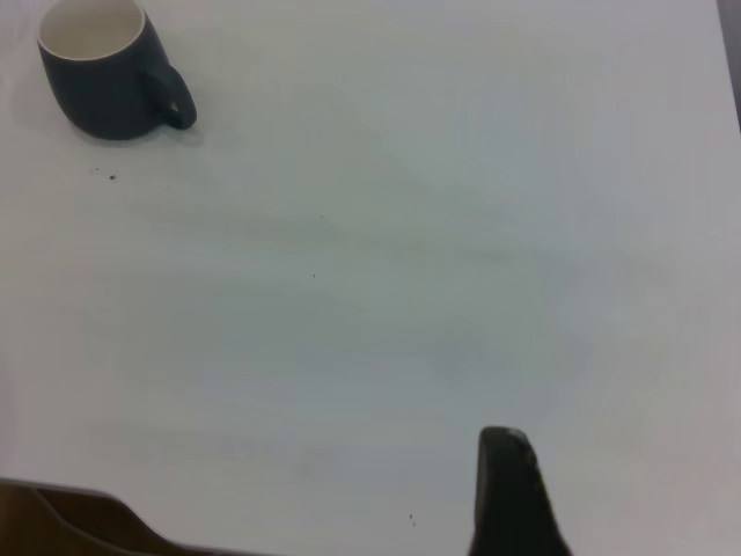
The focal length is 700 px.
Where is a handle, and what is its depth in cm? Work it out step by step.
Location: (168, 92)
Edges: (155, 104), (186, 88)
Apparent span = √((186 − 155)² + (104 − 88)²) = 35 px
Physical span ≈ 2.8 cm
Depth = focal length × physical span / apparent span = 700 × 2.8 / 35 = 56.0 cm
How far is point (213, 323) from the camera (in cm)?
50.7
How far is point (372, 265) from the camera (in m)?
0.53
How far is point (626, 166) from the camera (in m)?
0.58
